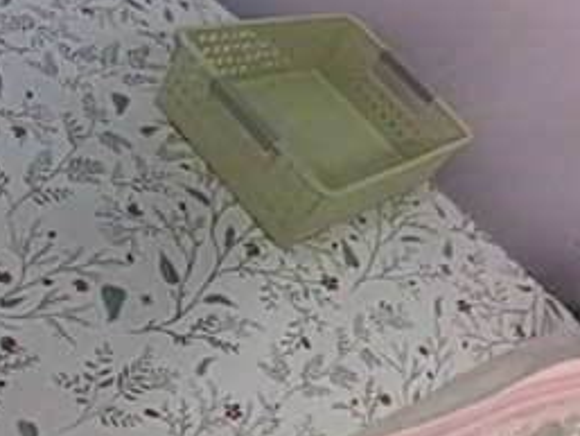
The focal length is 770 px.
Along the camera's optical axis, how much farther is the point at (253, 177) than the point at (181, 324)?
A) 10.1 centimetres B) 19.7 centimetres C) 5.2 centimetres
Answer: A) 10.1 centimetres
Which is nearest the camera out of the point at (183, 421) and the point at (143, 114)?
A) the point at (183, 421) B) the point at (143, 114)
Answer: A) the point at (183, 421)
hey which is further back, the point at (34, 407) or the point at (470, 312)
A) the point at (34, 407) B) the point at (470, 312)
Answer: B) the point at (470, 312)
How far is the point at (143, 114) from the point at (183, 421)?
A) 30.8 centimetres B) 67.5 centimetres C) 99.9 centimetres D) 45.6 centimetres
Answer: A) 30.8 centimetres
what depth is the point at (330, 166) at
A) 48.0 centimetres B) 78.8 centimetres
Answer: B) 78.8 centimetres
